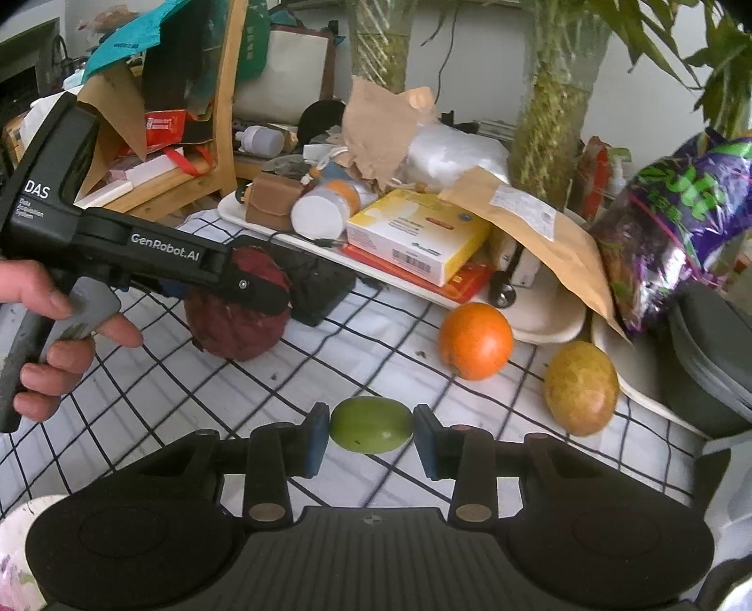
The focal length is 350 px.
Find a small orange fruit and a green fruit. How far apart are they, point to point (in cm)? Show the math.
Small orange fruit: pixel (476, 342), depth ≈ 21.5 cm
Green fruit: pixel (366, 425), depth ≈ 12.6 cm
Gap in the image plane ≈ 7.3 cm
Depth gap = 21.5 - 12.6 = 8.9 cm
Distance = √(gap in the image plane² + depth gap²) = √(7.3² + 8.9²) = 11.5 cm
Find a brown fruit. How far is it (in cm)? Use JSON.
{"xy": [581, 393], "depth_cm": 18.6}
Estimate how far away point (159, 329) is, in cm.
26.7
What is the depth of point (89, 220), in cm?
11.4
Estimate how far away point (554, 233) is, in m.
0.256
